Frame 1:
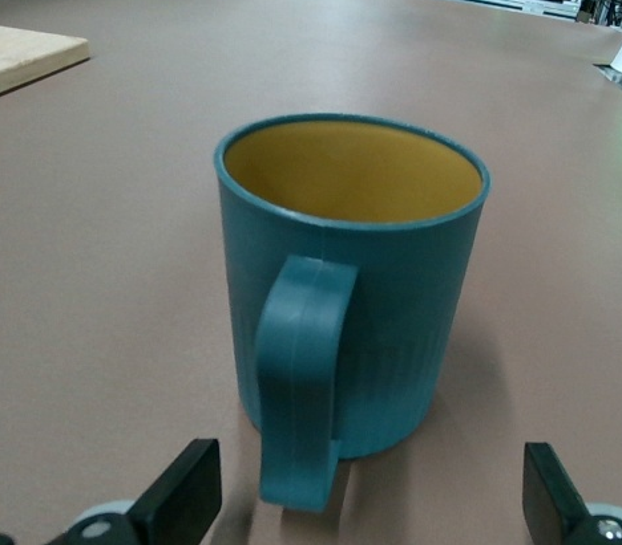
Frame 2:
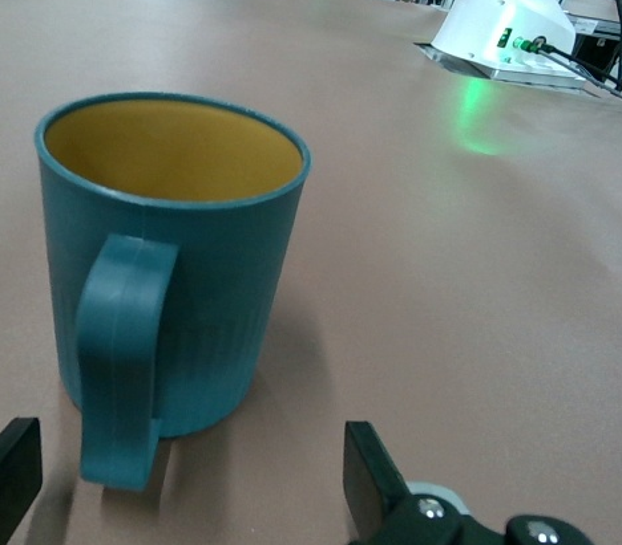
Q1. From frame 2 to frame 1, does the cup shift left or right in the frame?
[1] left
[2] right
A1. [2]

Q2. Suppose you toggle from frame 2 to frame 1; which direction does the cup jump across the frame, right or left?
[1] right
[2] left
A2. [1]

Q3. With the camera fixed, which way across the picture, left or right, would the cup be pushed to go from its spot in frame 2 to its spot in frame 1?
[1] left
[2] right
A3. [2]

